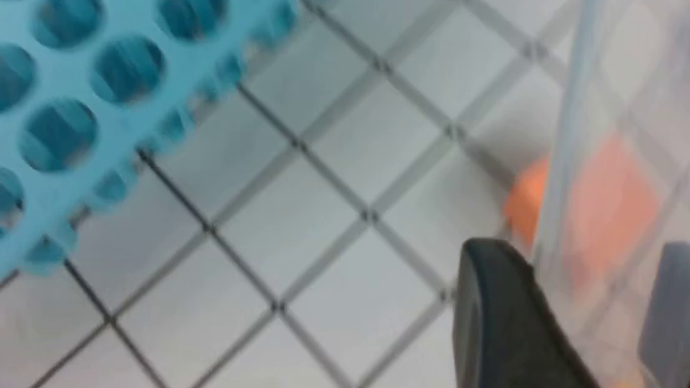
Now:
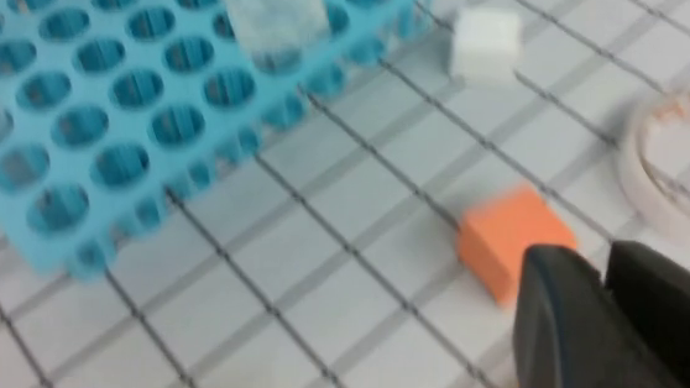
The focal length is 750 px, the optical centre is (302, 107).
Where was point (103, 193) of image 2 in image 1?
[42, 176]
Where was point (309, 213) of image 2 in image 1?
[314, 165]
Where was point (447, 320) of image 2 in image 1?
hidden
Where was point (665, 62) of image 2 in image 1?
out of view
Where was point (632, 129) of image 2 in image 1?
out of view
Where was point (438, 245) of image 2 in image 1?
[482, 204]
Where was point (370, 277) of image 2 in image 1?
[398, 249]
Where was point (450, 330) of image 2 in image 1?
hidden
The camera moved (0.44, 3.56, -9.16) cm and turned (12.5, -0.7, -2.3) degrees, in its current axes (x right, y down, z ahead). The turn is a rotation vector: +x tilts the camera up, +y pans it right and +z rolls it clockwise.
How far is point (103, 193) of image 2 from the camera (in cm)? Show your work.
In image 1: (42, 176)
Lens distortion: small
With the camera's turn undone = (42, 176) rotated by (-12.5, 0.7, 2.3) degrees = (35, 335)
Parallax in y = 335 − 193 = 142 px
Pixels from centre = 335 − 107 = 228 px
Depth = (focal length × move down − pixels from centre × move ahead) / parallax = (750 × 3.56 − 228 × (-9.16)) / 142 = (2670 − (-2088.48)) / 142 = 4758.48 / 142 = 33.5 cm
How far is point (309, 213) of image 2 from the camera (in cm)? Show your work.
In image 1: (314, 165)
Lens distortion: small
With the camera's turn undone = (314, 165) rotated by (-12.5, 0.7, 2.3) degrees = (318, 336)
Parallax in y = 336 − 213 = 123 px
Pixels from centre = 336 − 107 = 229 px
Depth = (focal length × move down − pixels from centre × move ahead) / parallax = (750 × 3.56 − 229 × (-9.16)) / 123 = (2670 − (-2097.64)) / 123 = 4767.64 / 123 = 38.8 cm
